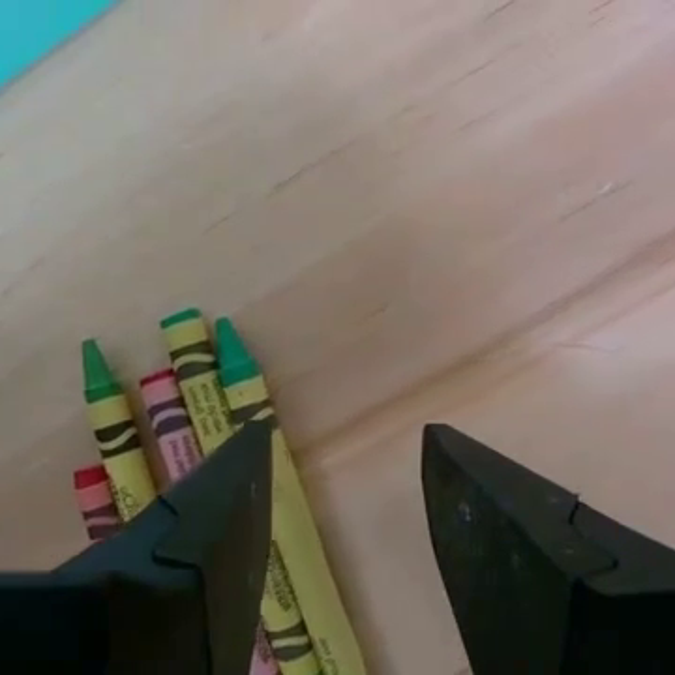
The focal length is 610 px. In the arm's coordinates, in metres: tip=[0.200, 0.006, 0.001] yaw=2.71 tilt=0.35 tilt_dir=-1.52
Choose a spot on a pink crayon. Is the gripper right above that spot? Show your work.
Pink crayon: at (158, 385)
Going straight down, the gripper lands at: (356, 433)
Gap right in the image ≈ -0.040 m
Gap up in the image ≈ 0.009 m
Image right, in the arm's axes = (cos(yaw), sin(yaw)) = (cos(2.71), sin(2.71)) = (-0.908, 0.418)
Image up, in the arm's axes = (-sin(yaw), cos(yaw)) = (-0.418, -0.908)
Move = gap right · image right + gap up · image up = -0.040 · (-0.908, 0.418) + 0.009 · (-0.418, -0.908) = (0.033, -0.025) m
Goal = tip + move = (0.200, 0.006) + (0.033, -0.025) = (0.233, -0.019) m
Distance to move = √(0.033² + (-0.025)²) = 0.041 m
Lined up (within 0.02 m)? 0.041 ≥ 0.02, so no
